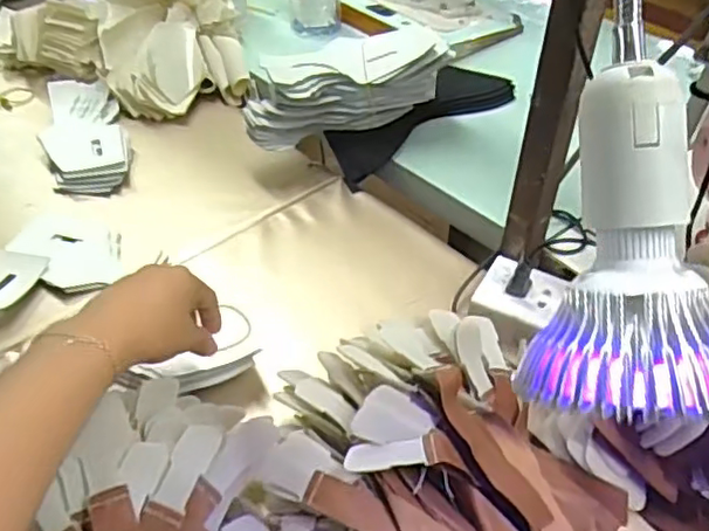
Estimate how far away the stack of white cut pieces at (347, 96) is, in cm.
81.8
